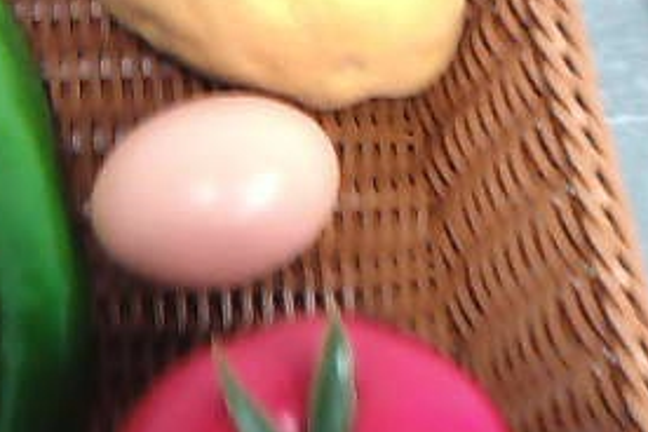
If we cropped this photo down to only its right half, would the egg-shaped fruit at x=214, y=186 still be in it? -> no
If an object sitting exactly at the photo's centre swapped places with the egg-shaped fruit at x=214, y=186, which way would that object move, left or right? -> left
